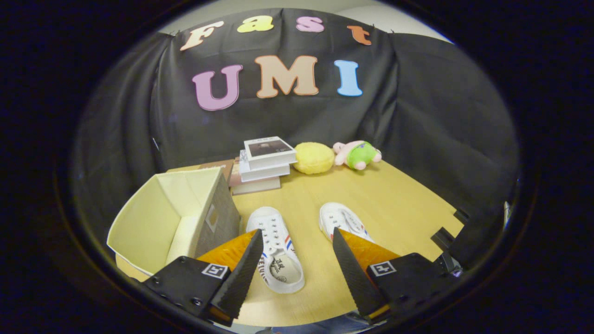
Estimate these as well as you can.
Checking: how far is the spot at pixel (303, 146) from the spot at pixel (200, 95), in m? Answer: ~0.735 metres
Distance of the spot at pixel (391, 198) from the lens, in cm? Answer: ~43.1 centimetres
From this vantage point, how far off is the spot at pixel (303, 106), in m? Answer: ~0.808 metres
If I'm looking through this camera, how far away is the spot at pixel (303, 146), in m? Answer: ~0.567 metres
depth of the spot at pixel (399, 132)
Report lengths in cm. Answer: ~91.3 centimetres
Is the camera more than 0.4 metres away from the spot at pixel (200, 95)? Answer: yes
